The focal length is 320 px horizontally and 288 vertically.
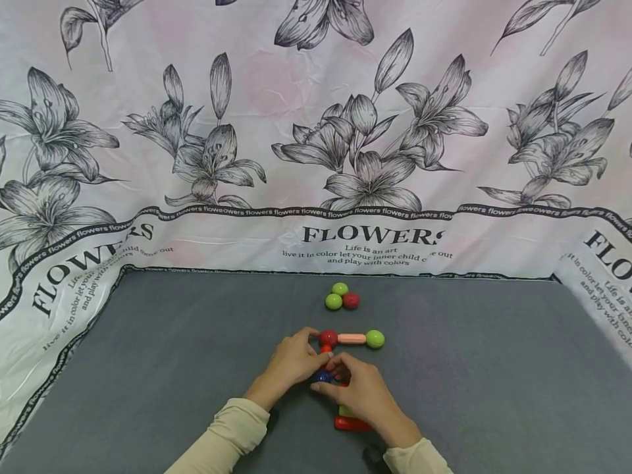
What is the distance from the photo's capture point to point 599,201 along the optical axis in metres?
0.631

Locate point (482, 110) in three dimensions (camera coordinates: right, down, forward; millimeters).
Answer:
(252, -213, 497)

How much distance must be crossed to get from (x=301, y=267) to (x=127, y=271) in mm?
418

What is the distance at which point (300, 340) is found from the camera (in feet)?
1.726

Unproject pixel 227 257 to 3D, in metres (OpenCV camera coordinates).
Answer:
(-0.202, 0.053, 0.722)

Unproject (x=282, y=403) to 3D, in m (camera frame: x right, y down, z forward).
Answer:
(-0.056, 0.304, 0.524)

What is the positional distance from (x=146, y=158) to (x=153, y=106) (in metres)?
0.095

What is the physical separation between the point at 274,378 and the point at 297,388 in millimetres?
101

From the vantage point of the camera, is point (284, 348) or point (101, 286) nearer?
point (284, 348)

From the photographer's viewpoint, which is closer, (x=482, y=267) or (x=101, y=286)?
(x=101, y=286)

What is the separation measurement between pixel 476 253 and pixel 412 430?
0.432 m

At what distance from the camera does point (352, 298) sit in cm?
66.4

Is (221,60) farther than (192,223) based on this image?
No

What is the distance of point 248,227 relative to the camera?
25.74 inches

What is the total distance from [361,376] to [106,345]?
0.483 meters

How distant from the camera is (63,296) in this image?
1.833 feet

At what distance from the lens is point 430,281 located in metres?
0.743

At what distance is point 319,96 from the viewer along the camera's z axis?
47.5cm

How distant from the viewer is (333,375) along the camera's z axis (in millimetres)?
543

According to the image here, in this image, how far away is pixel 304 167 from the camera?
1.853 ft

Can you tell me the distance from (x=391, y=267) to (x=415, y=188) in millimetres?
218

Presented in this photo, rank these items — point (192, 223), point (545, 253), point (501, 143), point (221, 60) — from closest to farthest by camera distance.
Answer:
point (221, 60) < point (501, 143) < point (192, 223) < point (545, 253)

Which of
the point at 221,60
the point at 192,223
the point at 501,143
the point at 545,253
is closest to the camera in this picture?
the point at 221,60
